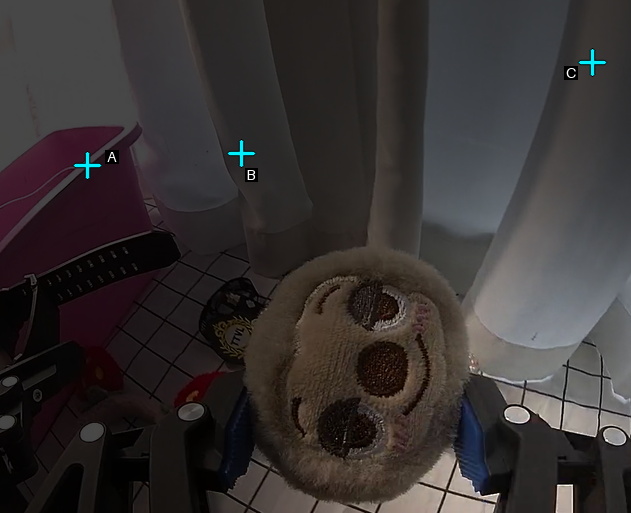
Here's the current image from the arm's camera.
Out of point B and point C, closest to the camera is point C.
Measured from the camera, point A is 0.258 m away.
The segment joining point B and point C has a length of 0.279 m.
